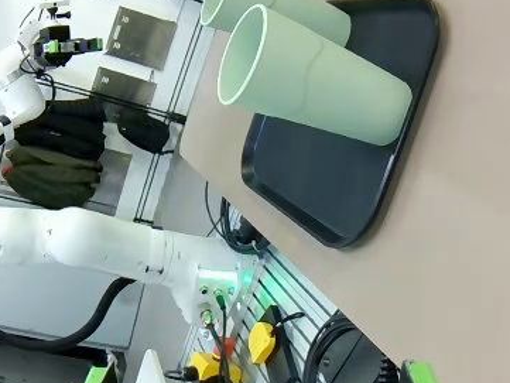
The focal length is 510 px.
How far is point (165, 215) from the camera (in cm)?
432.5
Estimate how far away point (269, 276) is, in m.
0.94
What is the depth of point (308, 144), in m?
0.60
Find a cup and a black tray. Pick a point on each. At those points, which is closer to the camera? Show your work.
Cup: at (280, 69), depth ≈ 37.1 cm
Black tray: at (324, 178), depth ≈ 55.0 cm
Depths: 37.1 < 55.0
Answer: cup
